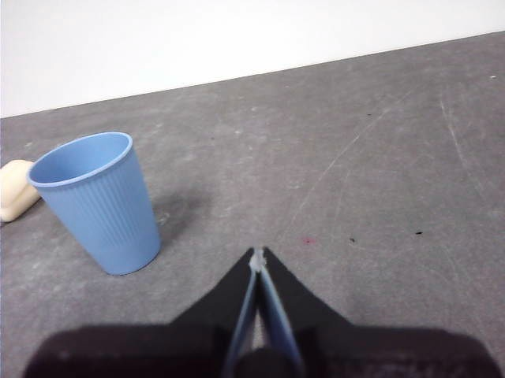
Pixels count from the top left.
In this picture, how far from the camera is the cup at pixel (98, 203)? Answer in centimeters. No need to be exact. approx. 26 centimeters
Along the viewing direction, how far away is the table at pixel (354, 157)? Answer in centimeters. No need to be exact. approx. 39 centimeters
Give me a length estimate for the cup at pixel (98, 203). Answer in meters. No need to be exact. approx. 0.12 meters
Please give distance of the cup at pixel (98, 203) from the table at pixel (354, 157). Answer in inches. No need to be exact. approx. 10 inches
